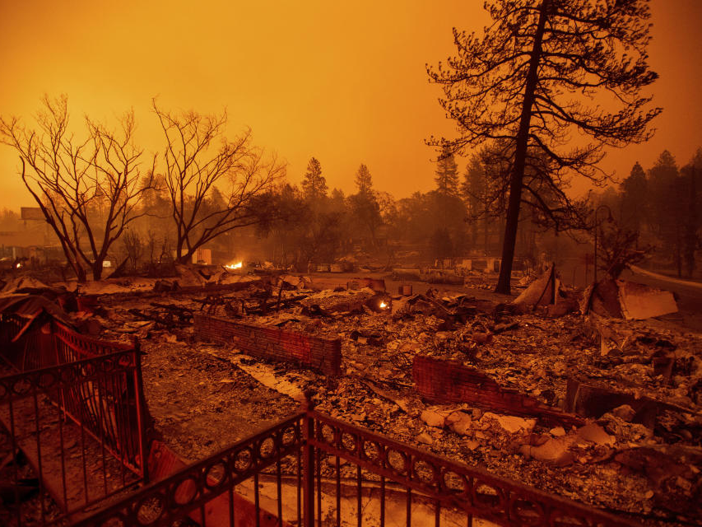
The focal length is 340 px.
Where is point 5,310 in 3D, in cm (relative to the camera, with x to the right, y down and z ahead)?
(-589, 81, 585)

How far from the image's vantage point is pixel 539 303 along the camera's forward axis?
1132 cm

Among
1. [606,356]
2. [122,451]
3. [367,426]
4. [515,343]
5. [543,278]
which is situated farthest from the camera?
[543,278]

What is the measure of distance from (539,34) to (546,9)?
924 millimetres

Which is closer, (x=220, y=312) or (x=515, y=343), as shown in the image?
(x=515, y=343)

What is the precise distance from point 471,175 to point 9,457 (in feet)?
178

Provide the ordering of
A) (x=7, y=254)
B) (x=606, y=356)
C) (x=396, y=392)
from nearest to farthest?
(x=396, y=392), (x=606, y=356), (x=7, y=254)

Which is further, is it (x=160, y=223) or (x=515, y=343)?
(x=160, y=223)

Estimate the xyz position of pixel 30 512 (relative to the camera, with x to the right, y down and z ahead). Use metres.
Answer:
(-3.15, 2.46, 3.38)

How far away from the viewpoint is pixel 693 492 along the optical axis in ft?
10.5

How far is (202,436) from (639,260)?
12.0 meters

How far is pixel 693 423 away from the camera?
4.29 meters

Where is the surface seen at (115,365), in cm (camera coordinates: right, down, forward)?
(-250, 108, 364)

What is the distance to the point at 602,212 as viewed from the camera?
1544 centimetres

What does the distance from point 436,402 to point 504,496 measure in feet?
12.8

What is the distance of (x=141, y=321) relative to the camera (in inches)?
430

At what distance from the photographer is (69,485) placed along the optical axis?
3.67 m

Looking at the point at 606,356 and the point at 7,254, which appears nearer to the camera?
the point at 606,356

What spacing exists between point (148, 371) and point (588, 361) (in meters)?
8.95

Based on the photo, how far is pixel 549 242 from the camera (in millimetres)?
49471

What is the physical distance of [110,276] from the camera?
19778 millimetres

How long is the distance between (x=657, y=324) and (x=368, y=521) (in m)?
9.18

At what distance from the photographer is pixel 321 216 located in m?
37.7
